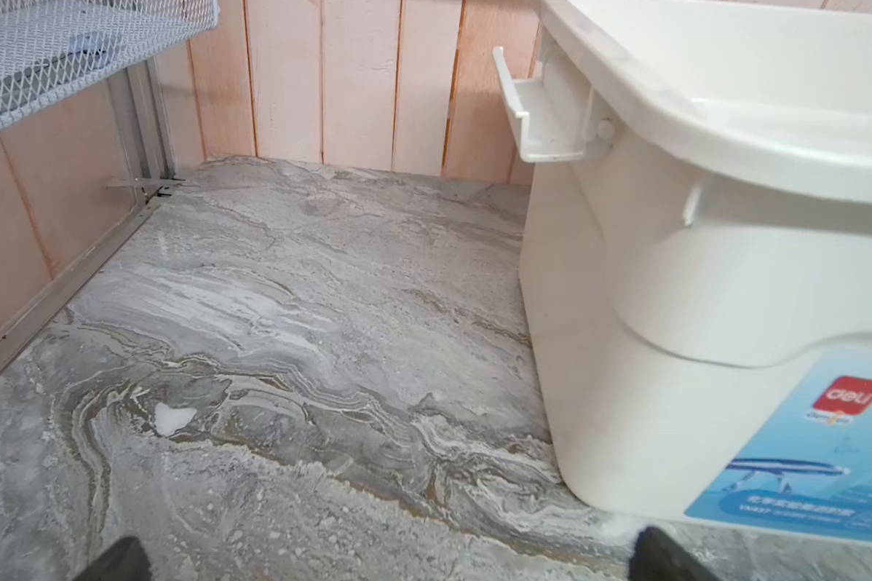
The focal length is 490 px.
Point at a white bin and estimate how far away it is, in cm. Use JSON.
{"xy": [812, 258], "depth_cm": 12.4}
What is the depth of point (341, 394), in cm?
26.8
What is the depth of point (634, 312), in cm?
15.8
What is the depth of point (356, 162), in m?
0.49
